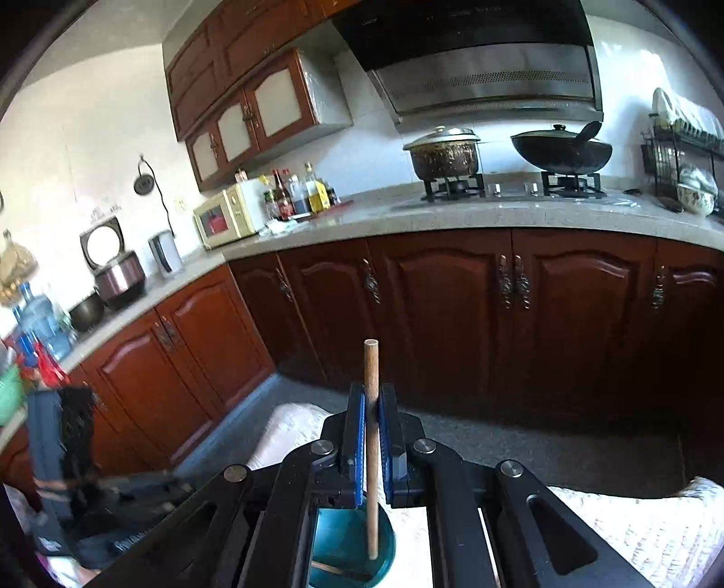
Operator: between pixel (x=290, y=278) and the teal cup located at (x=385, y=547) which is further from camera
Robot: I think pixel (x=290, y=278).
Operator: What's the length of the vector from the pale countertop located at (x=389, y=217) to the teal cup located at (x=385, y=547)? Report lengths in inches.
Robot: It comes to 27.0 inches.
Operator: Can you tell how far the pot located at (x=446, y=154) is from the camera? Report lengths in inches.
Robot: Estimated at 26.4 inches.
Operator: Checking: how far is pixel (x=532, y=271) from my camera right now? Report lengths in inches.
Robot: The depth is 22.8 inches.
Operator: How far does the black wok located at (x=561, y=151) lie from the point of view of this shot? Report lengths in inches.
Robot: Close to 19.0 inches.
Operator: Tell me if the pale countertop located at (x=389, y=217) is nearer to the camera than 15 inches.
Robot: nope
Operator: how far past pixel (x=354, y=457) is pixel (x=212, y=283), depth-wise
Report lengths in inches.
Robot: Close to 41.8 inches.
